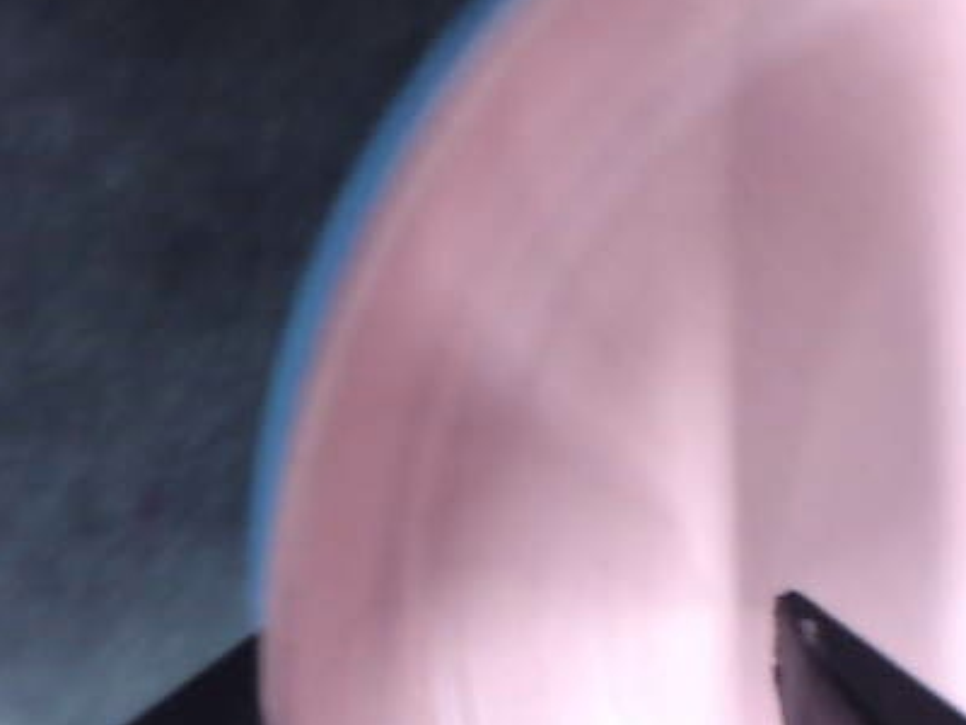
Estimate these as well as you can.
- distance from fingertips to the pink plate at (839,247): 0.067 m
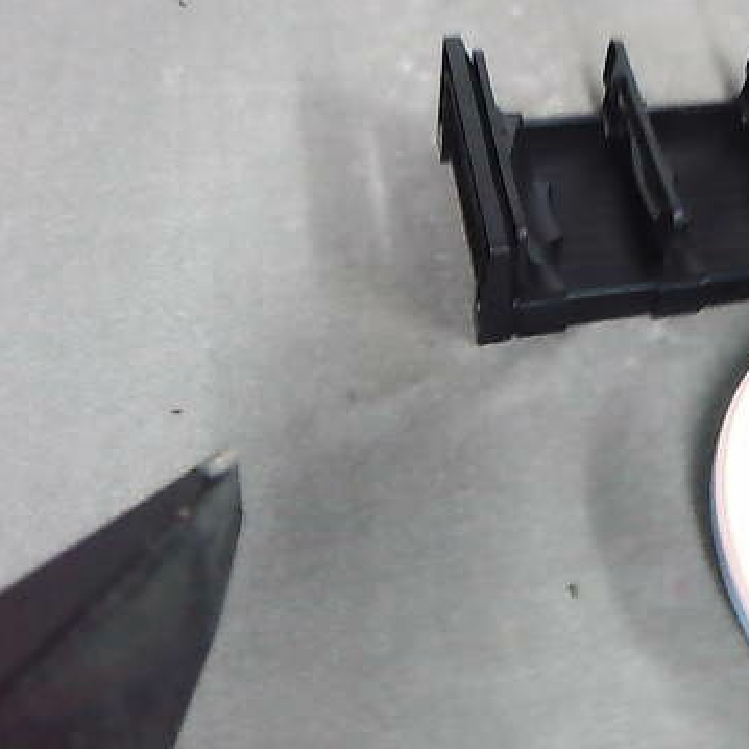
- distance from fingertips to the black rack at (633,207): 0.356 m
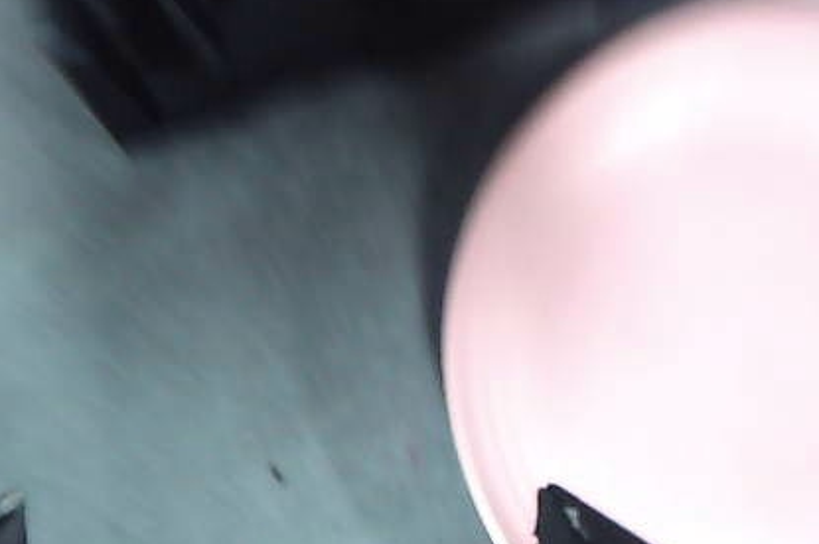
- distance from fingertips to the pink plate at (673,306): 0.194 m
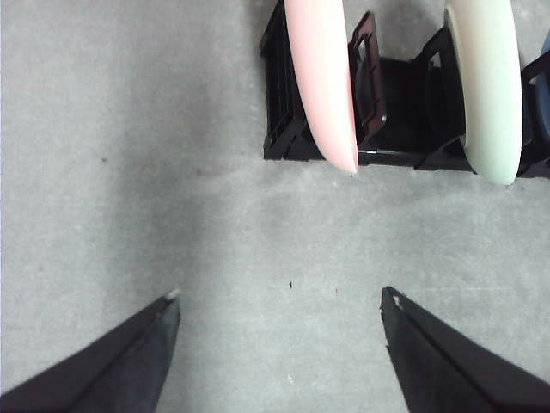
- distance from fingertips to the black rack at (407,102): 0.340 m
